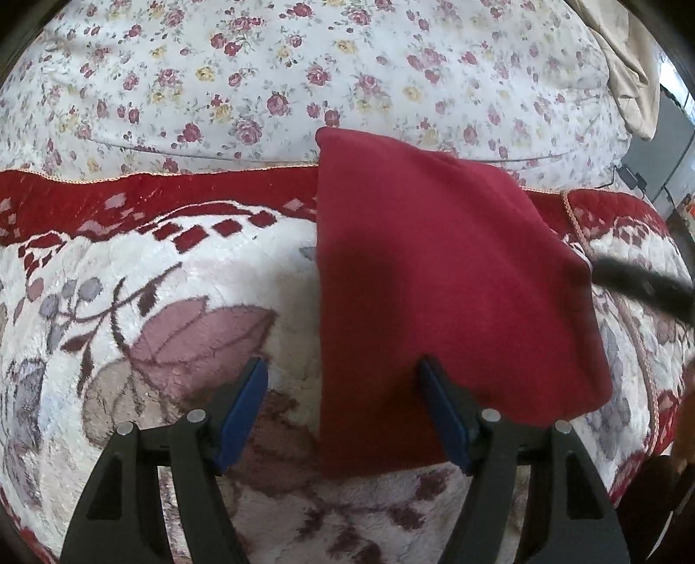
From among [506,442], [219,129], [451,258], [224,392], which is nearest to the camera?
[506,442]

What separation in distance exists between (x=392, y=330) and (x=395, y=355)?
12 mm

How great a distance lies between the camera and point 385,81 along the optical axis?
10.05 inches

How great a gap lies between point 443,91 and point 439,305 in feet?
1.066

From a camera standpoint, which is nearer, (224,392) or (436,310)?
(224,392)

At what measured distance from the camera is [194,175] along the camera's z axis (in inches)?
10.60

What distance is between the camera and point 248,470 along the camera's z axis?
10.1 cm

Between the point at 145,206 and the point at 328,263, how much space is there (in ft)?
0.752

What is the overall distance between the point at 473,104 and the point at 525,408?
15.20 inches

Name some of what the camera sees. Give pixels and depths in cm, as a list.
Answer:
- dark red garment (443, 278): 13.3 cm

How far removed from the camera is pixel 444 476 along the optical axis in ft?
0.366

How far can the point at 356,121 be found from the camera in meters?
0.278

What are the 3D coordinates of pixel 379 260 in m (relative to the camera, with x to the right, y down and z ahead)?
(0.019, -0.016, 0.136)

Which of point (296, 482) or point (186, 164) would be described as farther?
point (186, 164)

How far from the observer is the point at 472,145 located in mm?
310

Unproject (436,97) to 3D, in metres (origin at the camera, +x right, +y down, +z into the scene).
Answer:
(0.124, -0.258, 0.272)

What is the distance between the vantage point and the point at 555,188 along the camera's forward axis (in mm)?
370

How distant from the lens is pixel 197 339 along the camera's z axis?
0.451 ft
